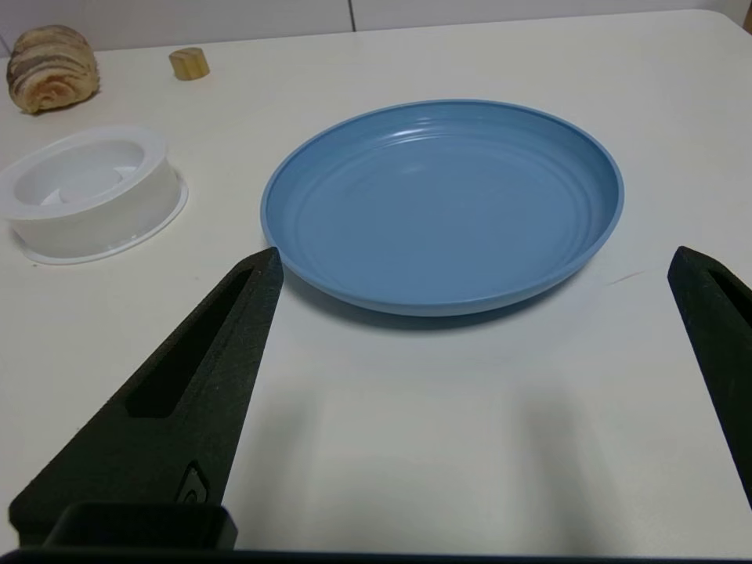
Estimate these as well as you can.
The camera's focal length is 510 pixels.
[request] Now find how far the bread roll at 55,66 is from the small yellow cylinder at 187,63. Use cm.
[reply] Measured point to point, the small yellow cylinder at 187,63 and the bread roll at 55,66 are 10.8 cm apart.
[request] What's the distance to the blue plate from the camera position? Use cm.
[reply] The camera's distance to the blue plate comes out to 30.7 cm.
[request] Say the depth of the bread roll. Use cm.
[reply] The depth of the bread roll is 44.5 cm.
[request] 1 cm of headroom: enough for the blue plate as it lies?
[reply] no
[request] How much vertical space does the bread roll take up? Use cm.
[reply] The bread roll stands 4.4 cm high.
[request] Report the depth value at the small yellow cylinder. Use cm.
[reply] From the viewpoint of this photo, the small yellow cylinder is 48.5 cm away.
